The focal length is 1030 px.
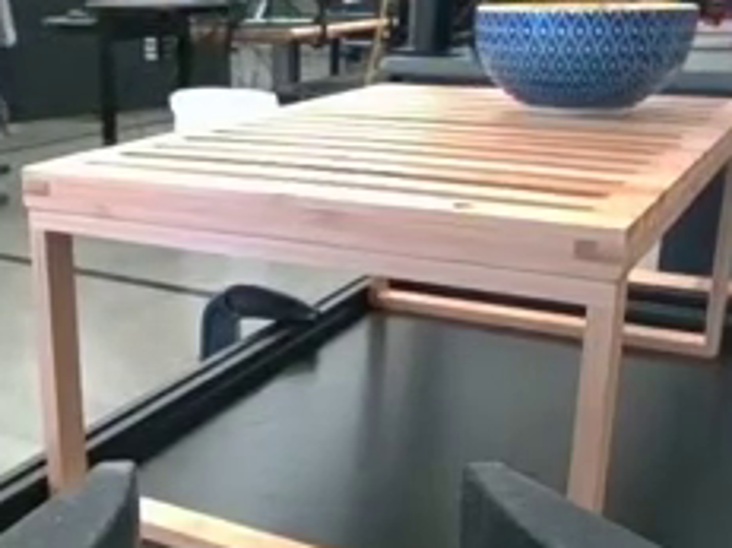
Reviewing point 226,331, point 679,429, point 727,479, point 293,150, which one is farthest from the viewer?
point 226,331

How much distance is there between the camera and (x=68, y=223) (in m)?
0.433

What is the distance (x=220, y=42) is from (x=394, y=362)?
446.4cm

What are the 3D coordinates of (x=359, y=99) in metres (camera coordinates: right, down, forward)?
(-0.007, -0.111, 0.674)

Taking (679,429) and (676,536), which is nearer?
(676,536)

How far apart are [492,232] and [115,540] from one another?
0.923 ft

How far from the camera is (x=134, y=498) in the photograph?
0.096m

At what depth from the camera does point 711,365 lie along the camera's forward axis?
0.702 m

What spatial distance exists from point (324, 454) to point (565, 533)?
0.476 m

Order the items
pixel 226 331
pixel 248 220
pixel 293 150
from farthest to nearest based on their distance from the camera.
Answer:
pixel 226 331
pixel 293 150
pixel 248 220

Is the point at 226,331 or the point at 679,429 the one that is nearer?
the point at 679,429

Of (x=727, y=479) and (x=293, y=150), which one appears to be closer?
(x=293, y=150)

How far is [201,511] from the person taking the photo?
489 mm

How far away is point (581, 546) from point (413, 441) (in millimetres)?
493

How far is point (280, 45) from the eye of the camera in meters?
4.905

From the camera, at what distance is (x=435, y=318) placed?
2.568 feet

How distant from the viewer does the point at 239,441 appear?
0.565 meters

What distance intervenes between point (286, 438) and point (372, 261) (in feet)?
0.731

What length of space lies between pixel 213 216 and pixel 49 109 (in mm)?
4871

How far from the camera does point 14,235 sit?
4336 millimetres

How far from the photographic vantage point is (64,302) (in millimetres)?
459

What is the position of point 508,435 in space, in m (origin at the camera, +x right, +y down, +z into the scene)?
(0.077, 0.091, 0.588)

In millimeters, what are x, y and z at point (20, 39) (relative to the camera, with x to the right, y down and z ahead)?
(-1672, -1136, 4821)
